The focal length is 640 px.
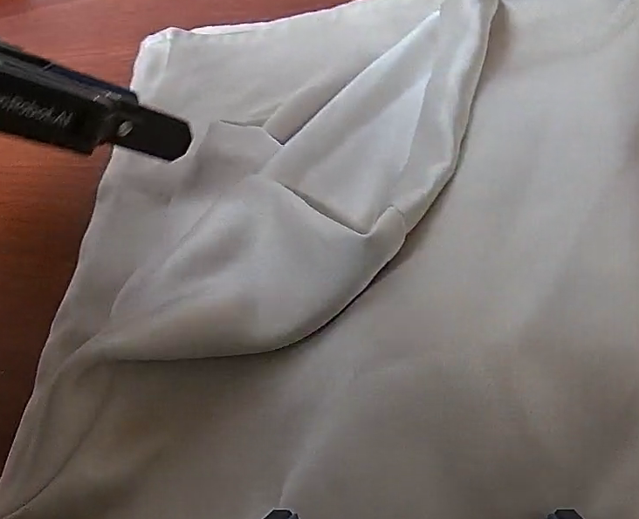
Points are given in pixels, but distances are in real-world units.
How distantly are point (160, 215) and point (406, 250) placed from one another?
14.1 centimetres

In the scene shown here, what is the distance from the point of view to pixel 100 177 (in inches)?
13.72

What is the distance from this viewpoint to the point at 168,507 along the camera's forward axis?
0.18 metres

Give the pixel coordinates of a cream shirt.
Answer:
[443, 268]

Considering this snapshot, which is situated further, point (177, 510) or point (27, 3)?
point (27, 3)

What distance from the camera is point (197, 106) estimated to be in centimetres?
34.0

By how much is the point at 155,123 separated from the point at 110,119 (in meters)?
0.02

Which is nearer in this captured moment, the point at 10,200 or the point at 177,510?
the point at 177,510

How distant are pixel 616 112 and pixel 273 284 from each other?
129mm

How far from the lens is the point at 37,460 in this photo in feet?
0.63

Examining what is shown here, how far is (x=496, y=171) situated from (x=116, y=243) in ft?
0.58

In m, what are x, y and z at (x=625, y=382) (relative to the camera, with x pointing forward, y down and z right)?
(0.160, 0.032, 0.082)

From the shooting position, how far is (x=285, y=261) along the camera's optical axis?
0.685 feet

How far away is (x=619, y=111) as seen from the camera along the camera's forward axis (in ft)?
0.67

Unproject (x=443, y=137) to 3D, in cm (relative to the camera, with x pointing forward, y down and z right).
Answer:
(21.7, -4.2, 4.1)

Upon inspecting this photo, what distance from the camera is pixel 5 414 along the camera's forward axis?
27.8cm

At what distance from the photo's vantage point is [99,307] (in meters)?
0.28

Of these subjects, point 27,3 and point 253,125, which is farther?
point 27,3
